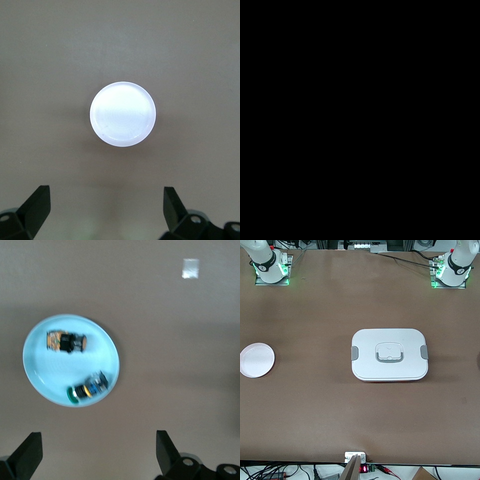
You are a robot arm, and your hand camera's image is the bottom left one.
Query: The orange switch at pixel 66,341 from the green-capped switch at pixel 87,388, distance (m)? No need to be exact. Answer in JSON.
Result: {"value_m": 0.10}
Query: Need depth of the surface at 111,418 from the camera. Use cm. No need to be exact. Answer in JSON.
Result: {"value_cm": 43}
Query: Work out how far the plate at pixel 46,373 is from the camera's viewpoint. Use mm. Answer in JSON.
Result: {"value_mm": 390}
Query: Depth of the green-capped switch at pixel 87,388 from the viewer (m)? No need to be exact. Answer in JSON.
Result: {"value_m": 0.37}
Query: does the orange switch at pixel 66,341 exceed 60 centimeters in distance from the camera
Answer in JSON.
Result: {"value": false}
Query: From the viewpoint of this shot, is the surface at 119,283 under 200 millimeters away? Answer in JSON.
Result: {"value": false}
